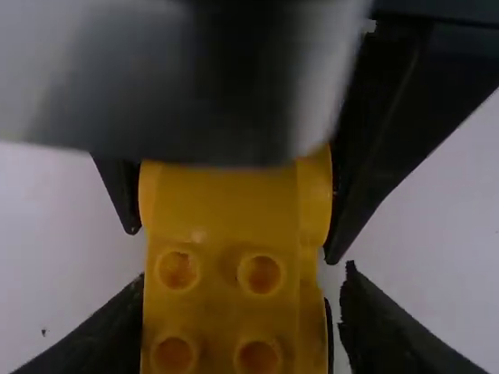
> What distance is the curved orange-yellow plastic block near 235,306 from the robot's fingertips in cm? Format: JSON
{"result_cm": 2.3}
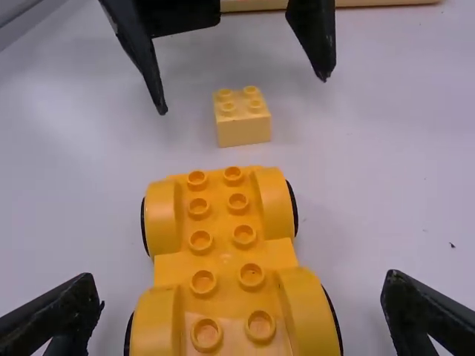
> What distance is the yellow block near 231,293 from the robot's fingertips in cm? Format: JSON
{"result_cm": 0.3}
